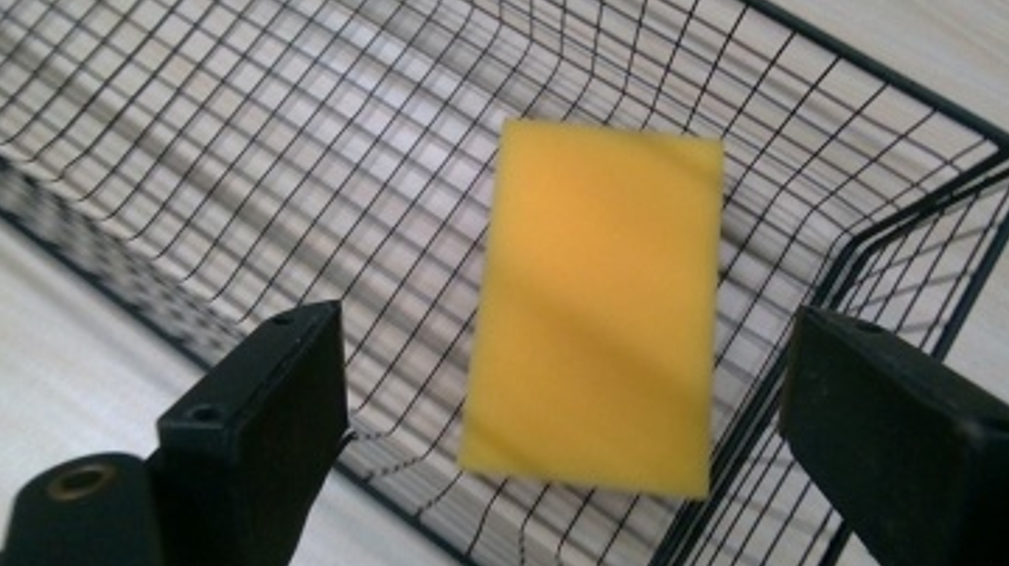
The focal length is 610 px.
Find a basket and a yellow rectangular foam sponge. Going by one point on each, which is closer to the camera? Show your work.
Basket: at (222, 116), depth ≈ 22.9 cm
Yellow rectangular foam sponge: at (589, 379), depth ≈ 17.2 cm
Compare the depths: 17.2 < 22.9
Closer: yellow rectangular foam sponge
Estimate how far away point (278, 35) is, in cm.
23.5
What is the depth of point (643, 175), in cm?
18.5
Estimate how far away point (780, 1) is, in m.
0.231
